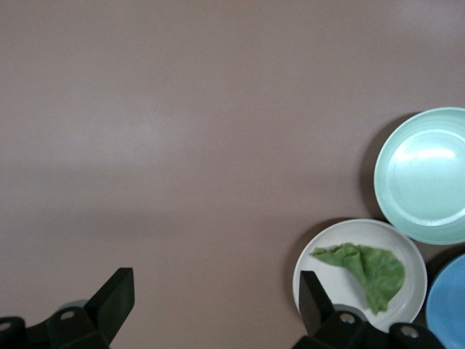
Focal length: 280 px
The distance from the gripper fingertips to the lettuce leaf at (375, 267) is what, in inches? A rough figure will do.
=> 14 in
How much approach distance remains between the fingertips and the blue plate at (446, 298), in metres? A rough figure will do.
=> 0.25 m
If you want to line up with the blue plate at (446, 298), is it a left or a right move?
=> right
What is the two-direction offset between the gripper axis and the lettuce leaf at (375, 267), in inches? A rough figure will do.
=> right by 9 in / down by 4 in
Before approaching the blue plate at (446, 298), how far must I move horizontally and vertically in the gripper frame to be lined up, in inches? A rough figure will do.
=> right by 13 in / down by 6 in
